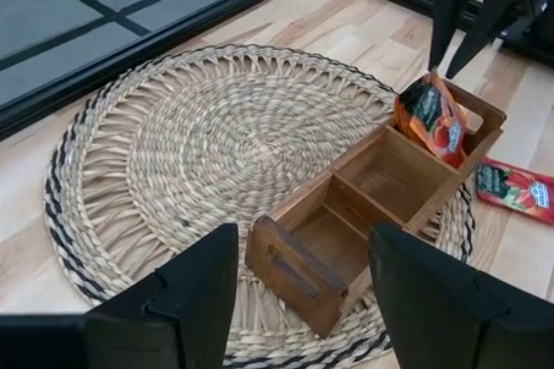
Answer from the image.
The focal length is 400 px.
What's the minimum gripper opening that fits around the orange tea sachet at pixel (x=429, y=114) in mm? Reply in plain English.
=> A grasp on the orange tea sachet at pixel (x=429, y=114) requires a jaw opening of about 71 mm.
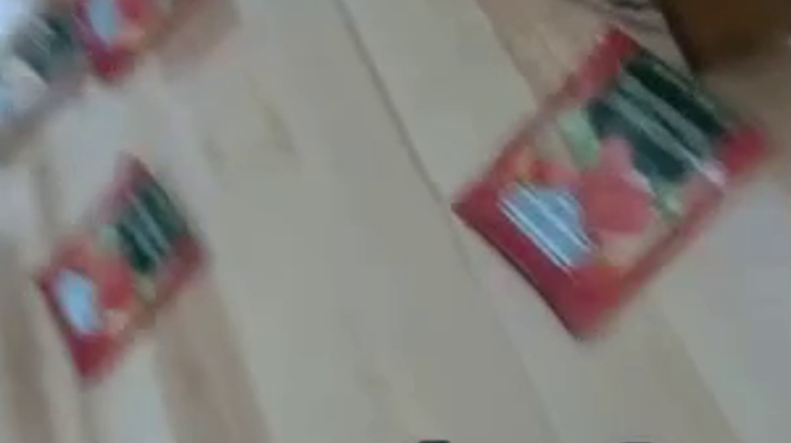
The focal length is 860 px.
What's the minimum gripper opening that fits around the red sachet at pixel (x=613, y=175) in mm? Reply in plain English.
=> A grasp on the red sachet at pixel (x=613, y=175) requires a jaw opening of about 74 mm.
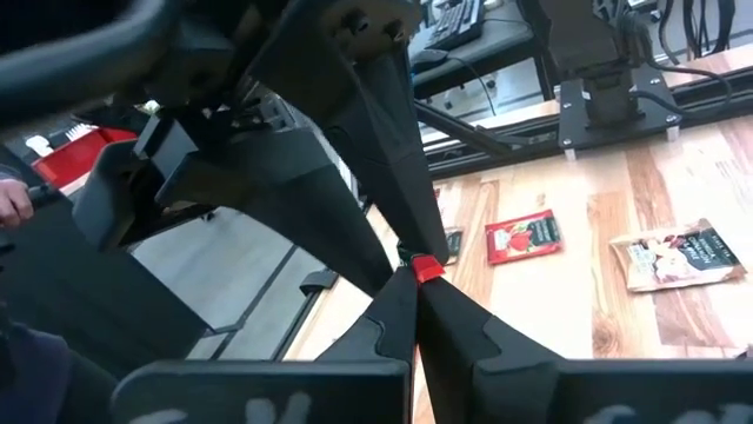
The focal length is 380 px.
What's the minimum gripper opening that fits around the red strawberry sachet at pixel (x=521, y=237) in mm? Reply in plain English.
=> A grasp on the red strawberry sachet at pixel (x=521, y=237) requires a jaw opening of about 74 mm.
